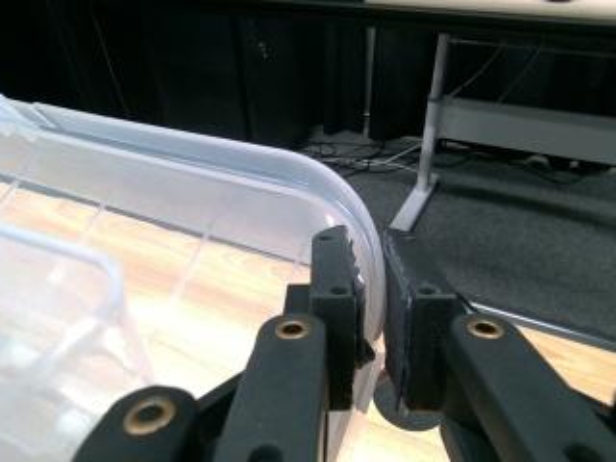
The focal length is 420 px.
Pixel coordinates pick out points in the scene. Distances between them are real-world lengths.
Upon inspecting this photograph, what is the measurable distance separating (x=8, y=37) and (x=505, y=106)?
143.9 cm

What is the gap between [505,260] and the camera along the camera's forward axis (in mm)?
1290

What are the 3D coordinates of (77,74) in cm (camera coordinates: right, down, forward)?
(-65.6, -44.9, 122.3)

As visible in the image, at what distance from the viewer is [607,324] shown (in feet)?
3.52

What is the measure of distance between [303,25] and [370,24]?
87.3 cm

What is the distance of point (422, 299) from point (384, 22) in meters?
0.94

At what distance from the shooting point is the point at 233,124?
1468 millimetres

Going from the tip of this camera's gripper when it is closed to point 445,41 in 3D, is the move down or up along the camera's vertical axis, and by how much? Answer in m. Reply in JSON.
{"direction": "up", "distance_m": 0.584}

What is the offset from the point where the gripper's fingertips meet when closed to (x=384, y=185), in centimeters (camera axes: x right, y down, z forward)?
(29.2, -19.0, 155.5)

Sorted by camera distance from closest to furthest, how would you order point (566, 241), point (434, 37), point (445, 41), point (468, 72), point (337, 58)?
1. point (445, 41)
2. point (566, 241)
3. point (468, 72)
4. point (434, 37)
5. point (337, 58)

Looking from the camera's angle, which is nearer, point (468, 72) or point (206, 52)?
point (206, 52)

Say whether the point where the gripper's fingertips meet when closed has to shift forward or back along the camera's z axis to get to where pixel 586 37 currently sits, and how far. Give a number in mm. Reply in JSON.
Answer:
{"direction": "forward", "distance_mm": 629}

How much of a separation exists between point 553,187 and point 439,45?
77.7cm

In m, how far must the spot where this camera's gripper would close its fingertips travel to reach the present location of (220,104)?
1.42

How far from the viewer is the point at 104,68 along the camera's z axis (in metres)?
1.30

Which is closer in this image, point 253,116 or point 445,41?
point 445,41

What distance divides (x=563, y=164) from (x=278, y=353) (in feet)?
6.38

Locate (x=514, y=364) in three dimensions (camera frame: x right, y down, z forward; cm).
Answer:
(3.0, 2.0, 6.0)

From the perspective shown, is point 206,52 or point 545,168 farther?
point 545,168

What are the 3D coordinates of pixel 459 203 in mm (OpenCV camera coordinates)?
(574, -106, 1555)

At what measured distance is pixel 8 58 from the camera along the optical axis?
3.701 feet

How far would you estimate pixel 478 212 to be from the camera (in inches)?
58.98

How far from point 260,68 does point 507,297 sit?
43.43 inches

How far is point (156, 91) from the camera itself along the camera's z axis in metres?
1.47

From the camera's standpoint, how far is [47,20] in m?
1.14

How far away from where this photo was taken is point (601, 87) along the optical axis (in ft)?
4.73

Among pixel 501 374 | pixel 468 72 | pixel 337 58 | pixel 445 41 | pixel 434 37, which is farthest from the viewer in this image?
pixel 337 58
